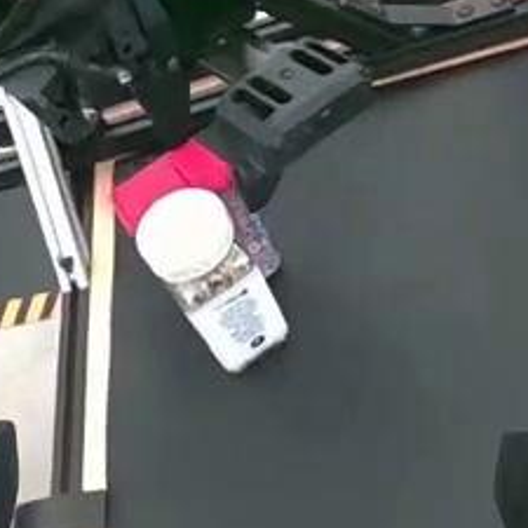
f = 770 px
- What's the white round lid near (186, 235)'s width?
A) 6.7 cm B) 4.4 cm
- B)
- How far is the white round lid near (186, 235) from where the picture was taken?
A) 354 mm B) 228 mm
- A)
